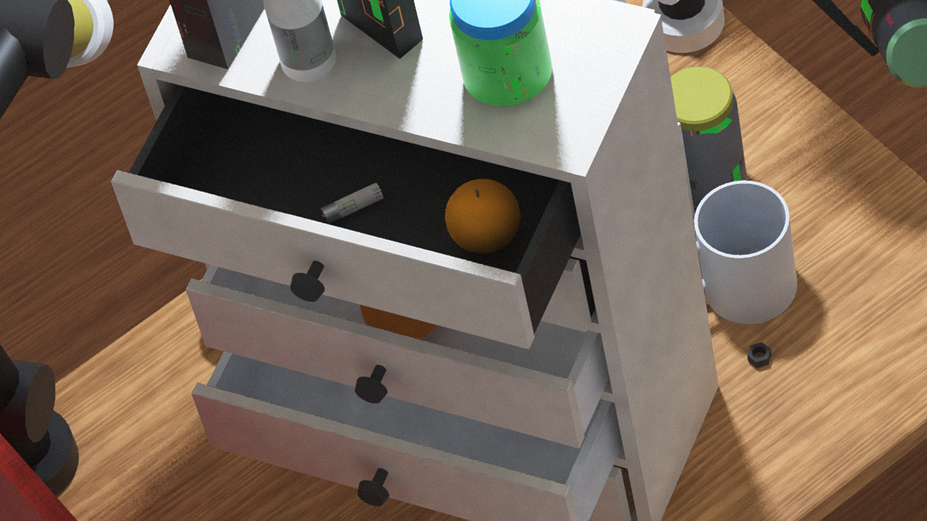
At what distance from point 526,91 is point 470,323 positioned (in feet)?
0.613

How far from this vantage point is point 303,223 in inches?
116.55

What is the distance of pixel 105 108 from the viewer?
4771mm

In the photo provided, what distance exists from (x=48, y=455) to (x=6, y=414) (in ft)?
0.338

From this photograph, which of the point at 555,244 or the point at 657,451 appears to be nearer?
the point at 555,244

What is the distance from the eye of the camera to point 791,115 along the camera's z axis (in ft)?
11.844

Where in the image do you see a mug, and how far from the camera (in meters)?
(746,252), 3.522 meters

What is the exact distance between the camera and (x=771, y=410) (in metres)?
3.423

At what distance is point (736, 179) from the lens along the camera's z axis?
3.524 metres

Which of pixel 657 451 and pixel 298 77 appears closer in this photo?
pixel 298 77

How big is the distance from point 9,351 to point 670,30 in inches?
48.70

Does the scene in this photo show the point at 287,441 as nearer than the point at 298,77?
No

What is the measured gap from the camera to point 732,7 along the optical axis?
4.723 meters

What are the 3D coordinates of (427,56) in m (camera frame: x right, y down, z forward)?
(-0.028, -0.162, 3.019)

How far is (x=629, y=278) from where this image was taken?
122.23 inches

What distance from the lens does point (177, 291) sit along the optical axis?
4.592 metres

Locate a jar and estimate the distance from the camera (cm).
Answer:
(708, 129), 345.0 cm

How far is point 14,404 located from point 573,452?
50.1 cm

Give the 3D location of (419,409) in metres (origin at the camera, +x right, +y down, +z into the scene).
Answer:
(-0.038, 0.131, 3.330)
